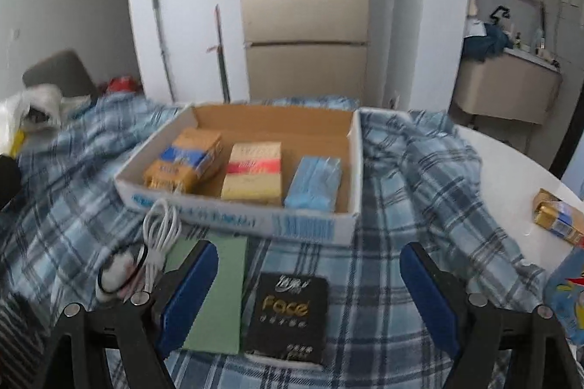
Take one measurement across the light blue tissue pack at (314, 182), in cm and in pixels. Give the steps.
Physical span ≈ 4.4 cm
Edge pixels: (292, 181), (339, 185)
Span in the image = √((339 - 292)² + (185 - 181)²) = 47 px
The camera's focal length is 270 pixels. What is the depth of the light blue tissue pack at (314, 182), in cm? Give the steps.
Depth = focal length · physical span / span in the image = 270 · 4.4 / 47 = 25.3 cm
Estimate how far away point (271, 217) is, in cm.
20.4
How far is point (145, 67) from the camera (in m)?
1.519
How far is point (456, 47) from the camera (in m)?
1.028
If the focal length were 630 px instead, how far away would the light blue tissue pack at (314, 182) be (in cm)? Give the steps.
Depth = focal length · physical span / span in the image = 630 · 4.4 / 47 = 59.0 cm
